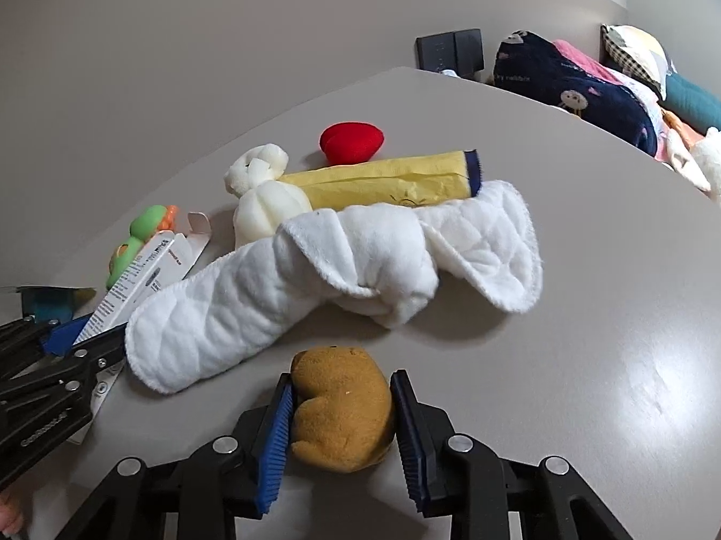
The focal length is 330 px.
How wide must the gripper open to fit around the yellow plush @ (343, 417) (millimetres)?
The estimated width of the yellow plush @ (343, 417) is 31 mm.
